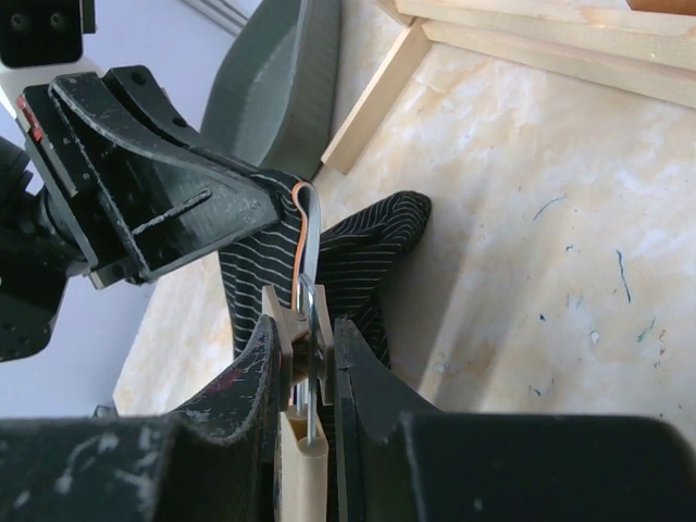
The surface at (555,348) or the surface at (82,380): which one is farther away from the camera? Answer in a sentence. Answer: From the camera's viewpoint, the farther of the surface at (555,348) and the surface at (82,380) is the surface at (82,380).
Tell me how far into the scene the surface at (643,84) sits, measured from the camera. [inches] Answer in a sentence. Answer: The z-distance from the camera to the surface at (643,84) is 8.4in.
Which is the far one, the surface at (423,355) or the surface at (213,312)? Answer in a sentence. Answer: Between the surface at (423,355) and the surface at (213,312), the greater distance from the camera belongs to the surface at (213,312).
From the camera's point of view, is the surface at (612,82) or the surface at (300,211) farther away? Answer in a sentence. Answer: Measured from the camera, the farther of the surface at (300,211) and the surface at (612,82) is the surface at (612,82).
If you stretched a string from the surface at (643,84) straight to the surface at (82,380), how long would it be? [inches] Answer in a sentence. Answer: The vector from the surface at (643,84) to the surface at (82,380) has a length of 34.5in.
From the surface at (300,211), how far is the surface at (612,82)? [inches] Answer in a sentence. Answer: The segment joining the surface at (300,211) and the surface at (612,82) has a length of 6.6in.
